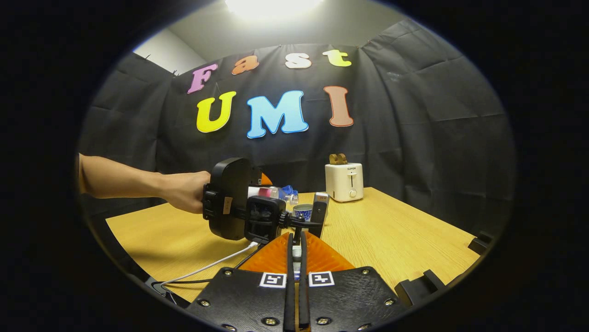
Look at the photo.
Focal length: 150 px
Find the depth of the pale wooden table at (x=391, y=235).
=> approx. 245 mm
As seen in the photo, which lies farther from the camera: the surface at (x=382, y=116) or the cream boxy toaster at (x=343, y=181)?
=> the surface at (x=382, y=116)
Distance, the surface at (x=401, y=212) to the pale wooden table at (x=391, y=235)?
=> approx. 155 mm
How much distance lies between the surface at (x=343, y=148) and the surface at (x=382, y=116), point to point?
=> approx. 352 mm
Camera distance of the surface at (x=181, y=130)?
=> approx. 771 mm
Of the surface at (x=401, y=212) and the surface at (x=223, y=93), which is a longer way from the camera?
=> the surface at (x=223, y=93)
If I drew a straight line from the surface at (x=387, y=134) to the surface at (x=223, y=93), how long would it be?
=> approx. 1085 mm
